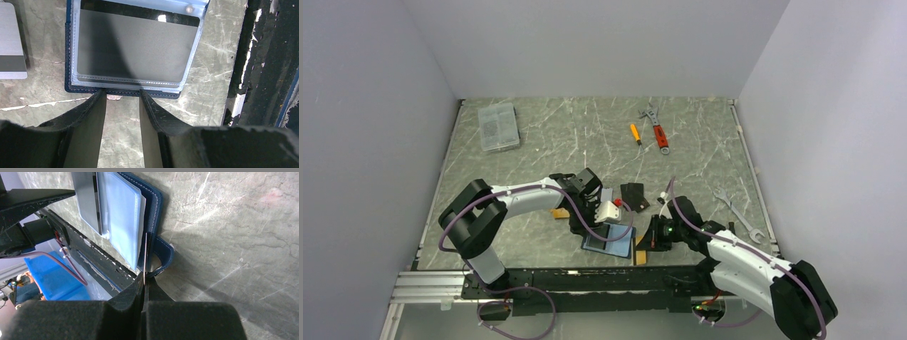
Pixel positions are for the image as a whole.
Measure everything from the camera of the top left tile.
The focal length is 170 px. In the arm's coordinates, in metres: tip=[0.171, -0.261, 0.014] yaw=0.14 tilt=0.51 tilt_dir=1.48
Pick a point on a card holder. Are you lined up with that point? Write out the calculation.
Card holder: at (136, 36)
Spot straight below the gripper: (122, 93)
Offset right in the picture ~ 0.009 m
Offset up in the picture ~ 0.050 m
Picture right, in the arm's axes = (cos(yaw), sin(yaw)) = (cos(0.14), sin(0.14)) = (0.990, 0.140)
Picture up, in the arm's axes = (-sin(yaw), cos(yaw)) = (-0.140, 0.990)
Move = offset right * picture right + offset up * picture up = 0.009 * (0.990, 0.140) + 0.050 * (-0.140, 0.990) = (0.002, 0.051) m
New position = tip + move = (0.171, -0.261) + (0.002, 0.051) = (0.173, -0.210) m
Distance to move = sqrt(0.002**2 + 0.051**2) = 0.051 m
Lined up (within 0.02 m)? 0.051 >= 0.02, so no
